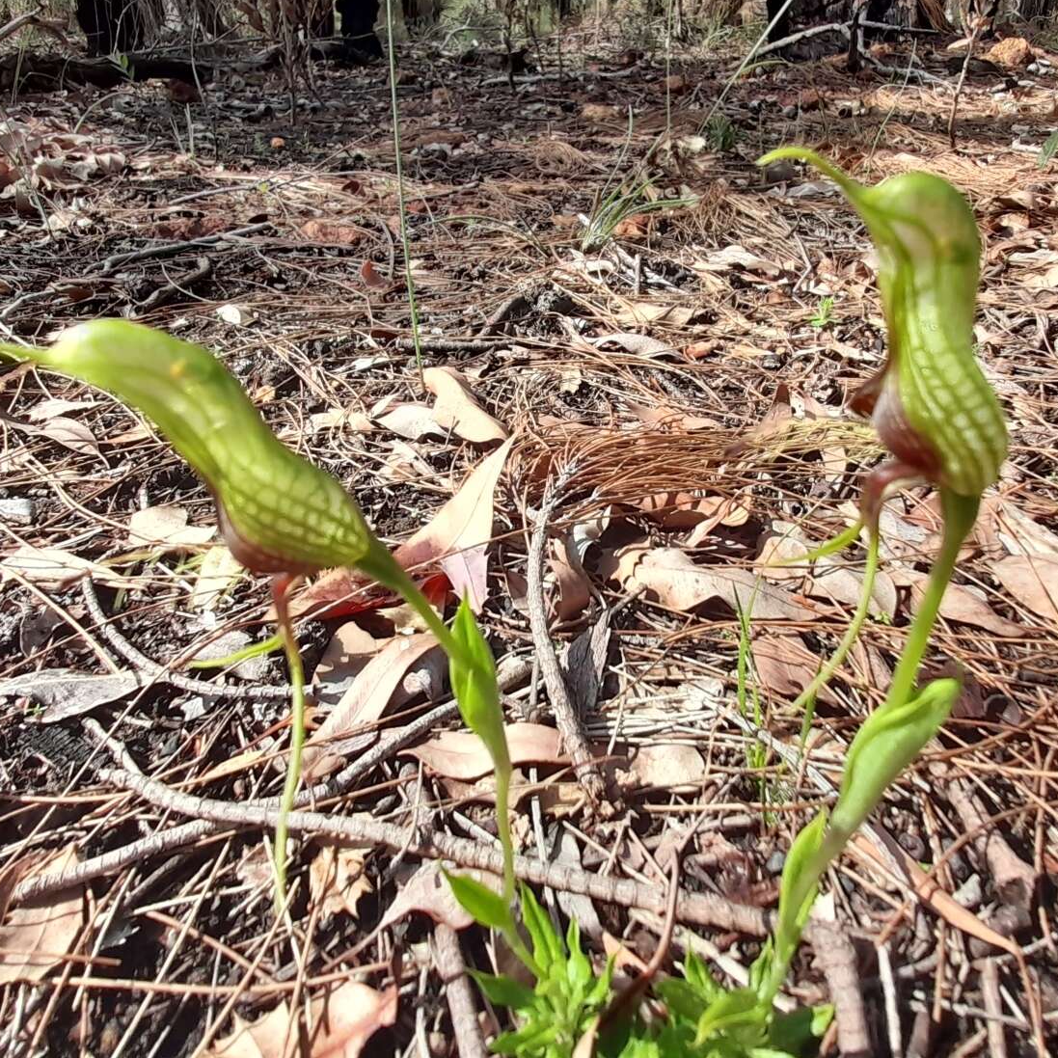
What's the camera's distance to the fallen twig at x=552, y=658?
24.4 centimeters
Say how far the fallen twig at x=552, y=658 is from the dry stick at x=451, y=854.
4.9 centimeters
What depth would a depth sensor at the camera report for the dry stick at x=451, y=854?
20.6 centimeters
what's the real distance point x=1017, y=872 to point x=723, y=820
5.1 centimeters
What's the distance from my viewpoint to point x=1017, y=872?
20.7 centimeters
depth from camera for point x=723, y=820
21.6 centimeters
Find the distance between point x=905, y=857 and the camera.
20.9 centimeters
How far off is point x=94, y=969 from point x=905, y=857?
14.0 centimeters
